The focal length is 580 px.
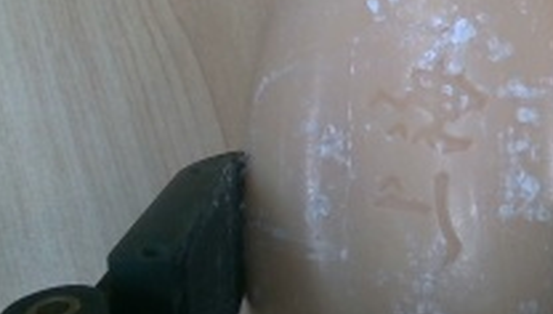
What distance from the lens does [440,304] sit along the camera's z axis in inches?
2.80

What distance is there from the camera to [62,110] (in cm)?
12.3

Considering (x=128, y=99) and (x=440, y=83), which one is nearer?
(x=440, y=83)

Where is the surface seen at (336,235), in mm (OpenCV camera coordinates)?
(8, 10, 75)

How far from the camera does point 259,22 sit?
0.12 meters

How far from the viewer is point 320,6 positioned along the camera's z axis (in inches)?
3.25

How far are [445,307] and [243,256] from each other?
3.1cm

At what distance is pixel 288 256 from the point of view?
0.257ft

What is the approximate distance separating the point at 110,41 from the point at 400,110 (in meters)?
0.07

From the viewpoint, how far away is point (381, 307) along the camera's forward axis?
7.3 centimetres

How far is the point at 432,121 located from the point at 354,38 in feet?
0.05

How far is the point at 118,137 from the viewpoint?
0.12 m

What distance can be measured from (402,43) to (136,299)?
46 mm

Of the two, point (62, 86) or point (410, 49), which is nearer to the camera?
point (410, 49)

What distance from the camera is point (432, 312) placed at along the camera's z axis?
7.1 cm

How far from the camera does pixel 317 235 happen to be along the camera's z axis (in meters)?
0.08

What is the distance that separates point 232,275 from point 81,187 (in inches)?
1.95

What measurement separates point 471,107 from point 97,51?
0.08 metres

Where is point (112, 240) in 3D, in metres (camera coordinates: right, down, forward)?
(-0.031, 0.016, 0.118)

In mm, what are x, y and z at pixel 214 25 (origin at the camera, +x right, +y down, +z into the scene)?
(-12, -27, 121)

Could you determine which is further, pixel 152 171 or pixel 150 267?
pixel 152 171
